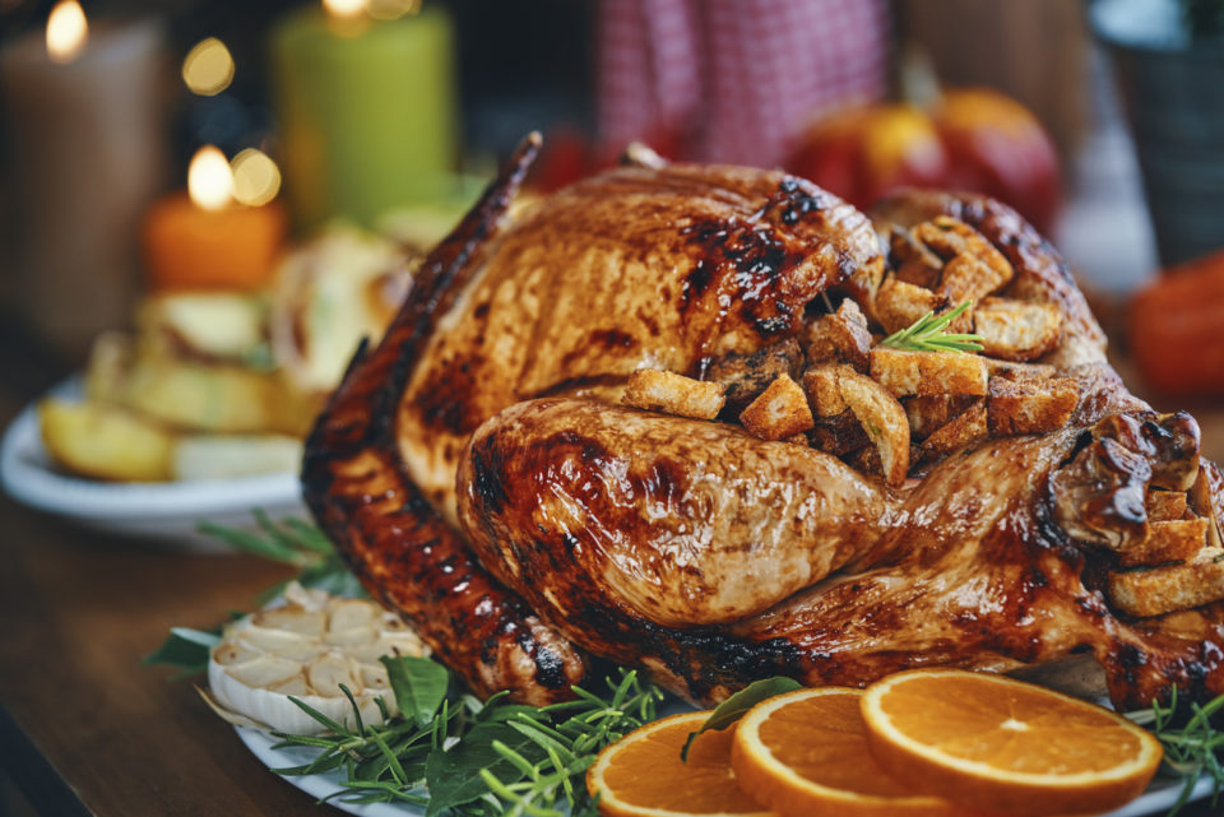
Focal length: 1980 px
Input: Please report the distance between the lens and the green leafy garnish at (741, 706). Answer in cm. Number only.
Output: 53.0
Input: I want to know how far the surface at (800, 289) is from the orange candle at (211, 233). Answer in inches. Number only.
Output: 18.5
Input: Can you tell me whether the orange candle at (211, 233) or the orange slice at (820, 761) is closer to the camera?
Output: orange slice
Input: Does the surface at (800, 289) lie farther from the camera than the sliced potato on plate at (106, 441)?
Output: No.
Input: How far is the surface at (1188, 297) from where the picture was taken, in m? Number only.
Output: 0.800
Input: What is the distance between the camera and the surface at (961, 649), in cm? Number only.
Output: 53.3
